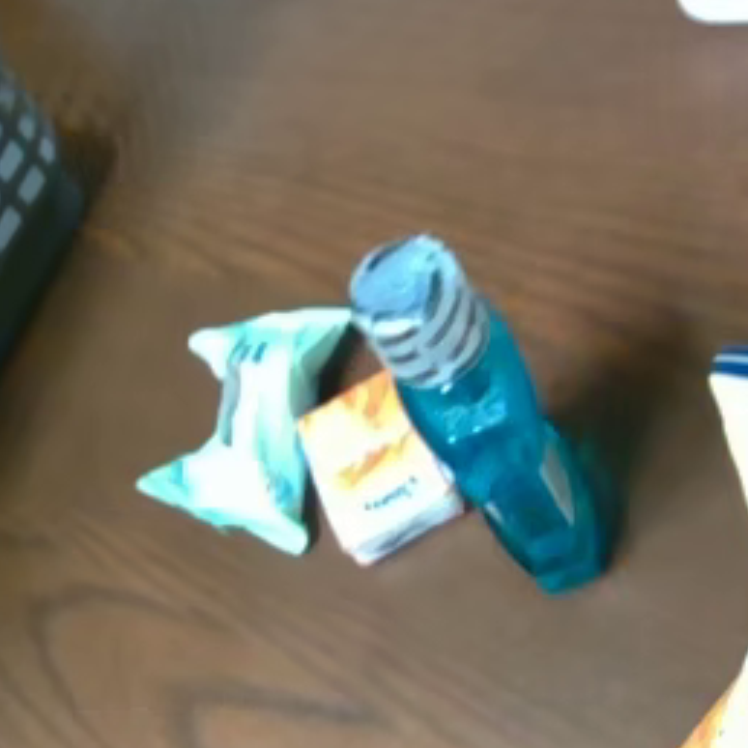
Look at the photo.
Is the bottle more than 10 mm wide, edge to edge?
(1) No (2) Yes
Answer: (2)
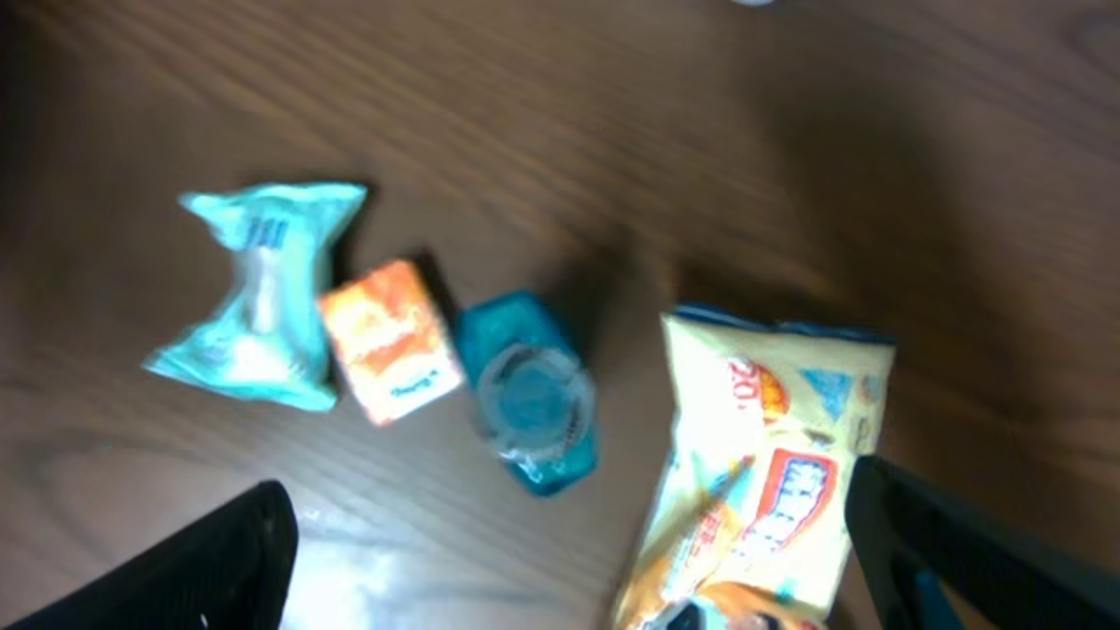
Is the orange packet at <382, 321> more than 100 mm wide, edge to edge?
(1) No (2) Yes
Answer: (1)
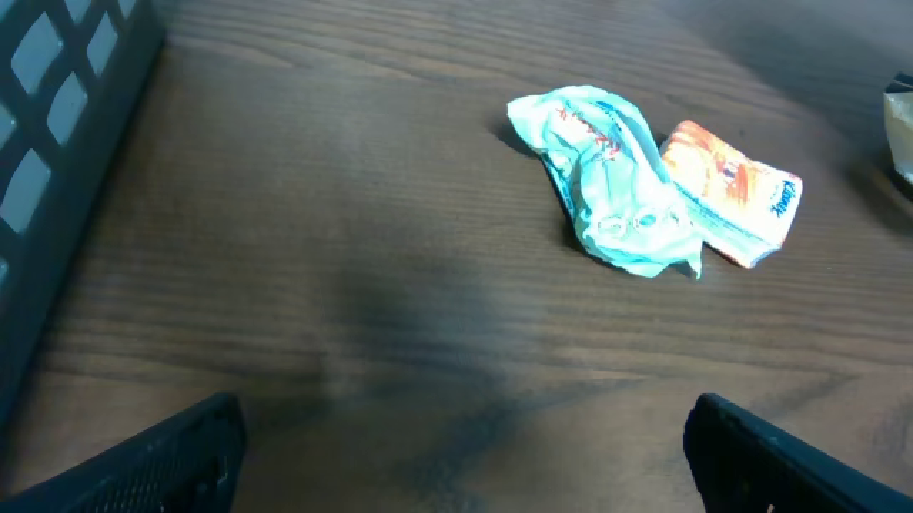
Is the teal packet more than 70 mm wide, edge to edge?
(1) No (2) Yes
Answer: (1)
